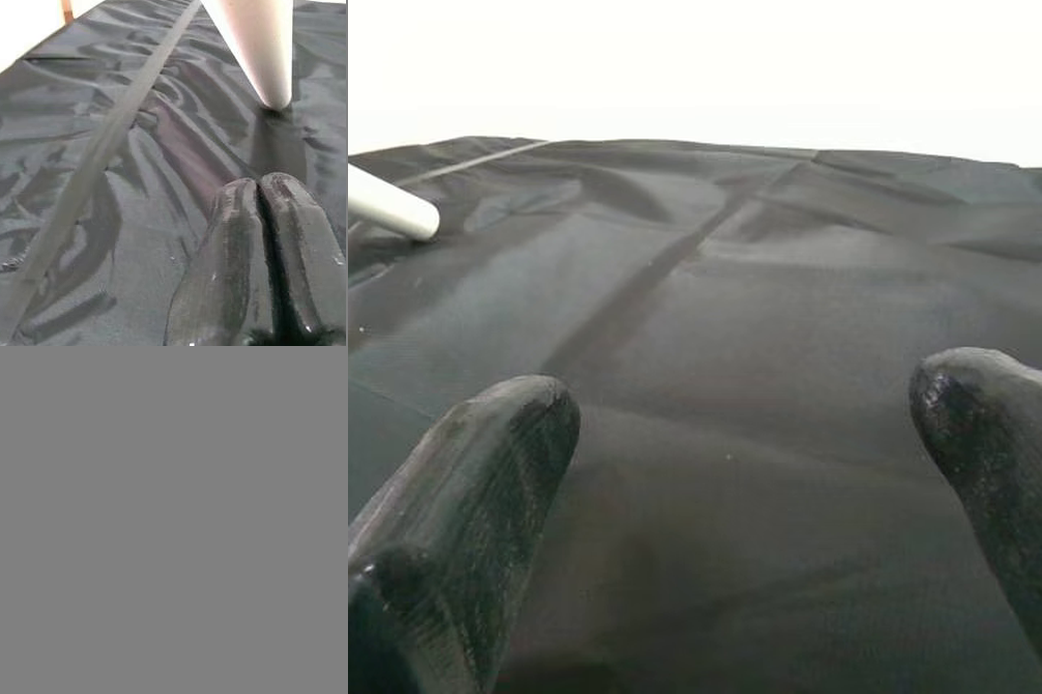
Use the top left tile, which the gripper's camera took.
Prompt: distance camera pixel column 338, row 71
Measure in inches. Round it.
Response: 10 inches

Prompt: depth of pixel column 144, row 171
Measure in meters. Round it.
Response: 0.21 meters

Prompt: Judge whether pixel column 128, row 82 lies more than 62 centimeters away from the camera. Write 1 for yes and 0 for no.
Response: 0

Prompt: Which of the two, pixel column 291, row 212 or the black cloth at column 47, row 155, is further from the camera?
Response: the black cloth at column 47, row 155

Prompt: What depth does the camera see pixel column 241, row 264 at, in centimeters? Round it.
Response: 6 centimeters

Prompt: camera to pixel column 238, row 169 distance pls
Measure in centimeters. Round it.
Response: 20 centimeters

